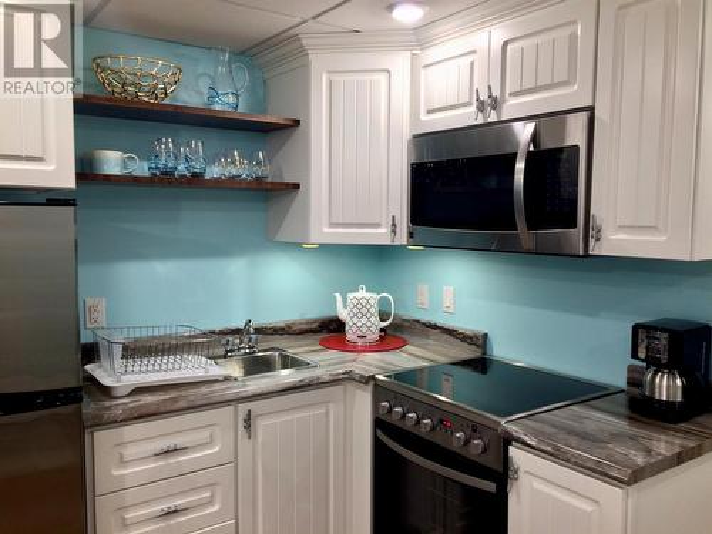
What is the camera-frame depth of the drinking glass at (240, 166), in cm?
252.5
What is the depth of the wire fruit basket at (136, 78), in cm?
224.4
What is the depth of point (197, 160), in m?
2.393
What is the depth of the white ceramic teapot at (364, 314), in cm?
277.5
